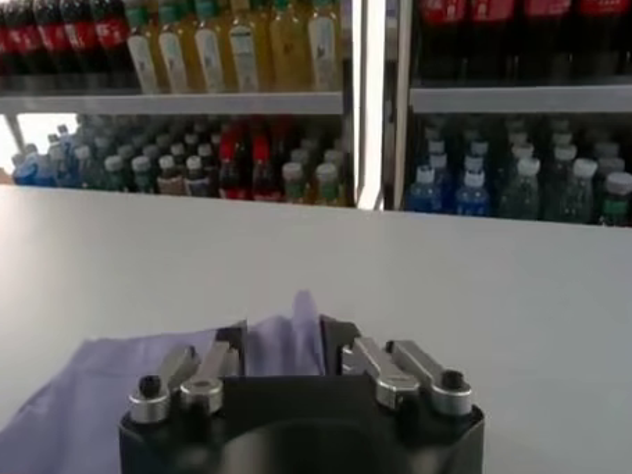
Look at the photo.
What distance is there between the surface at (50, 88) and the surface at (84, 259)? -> 34 in.
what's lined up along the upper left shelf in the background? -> Those are bottles, some with dark liquid and some with yellowish liquid.
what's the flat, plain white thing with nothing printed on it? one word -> Table
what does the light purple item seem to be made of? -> It looks like soft woven cloth.
